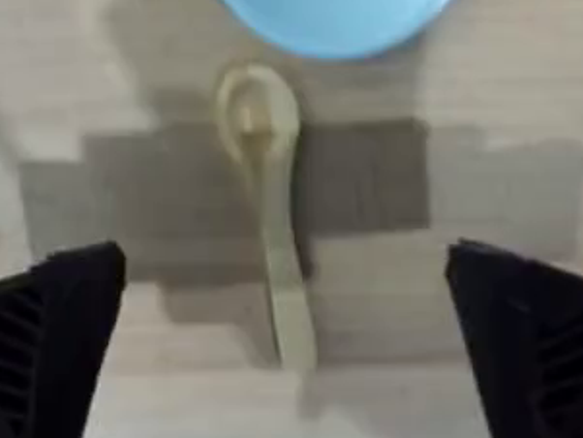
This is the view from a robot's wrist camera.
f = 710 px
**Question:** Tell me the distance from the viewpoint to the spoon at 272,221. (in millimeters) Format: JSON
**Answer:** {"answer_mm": 232}

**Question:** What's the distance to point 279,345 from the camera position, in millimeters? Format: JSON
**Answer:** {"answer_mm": 253}

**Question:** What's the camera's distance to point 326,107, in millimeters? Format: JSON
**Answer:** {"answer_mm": 222}

